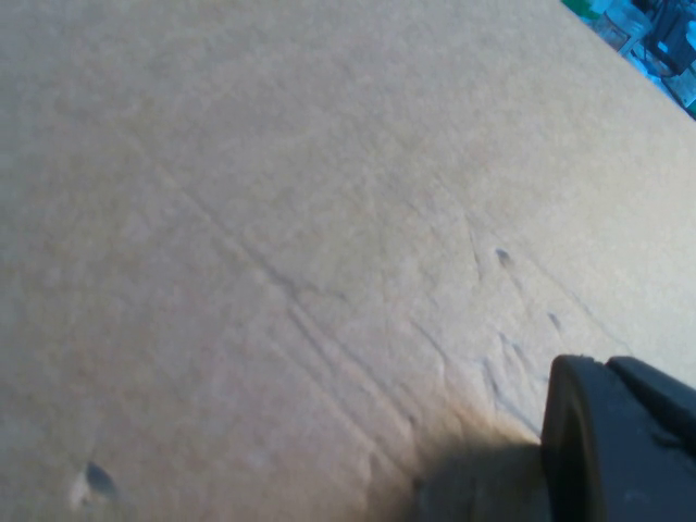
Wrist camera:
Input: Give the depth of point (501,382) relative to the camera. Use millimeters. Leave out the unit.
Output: 139
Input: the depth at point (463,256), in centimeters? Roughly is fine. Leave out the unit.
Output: 16
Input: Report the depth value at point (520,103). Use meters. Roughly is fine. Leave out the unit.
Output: 0.21
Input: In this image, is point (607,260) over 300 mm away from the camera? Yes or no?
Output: no
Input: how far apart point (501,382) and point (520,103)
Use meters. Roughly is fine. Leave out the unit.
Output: 0.11
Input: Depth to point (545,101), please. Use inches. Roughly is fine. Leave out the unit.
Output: 9
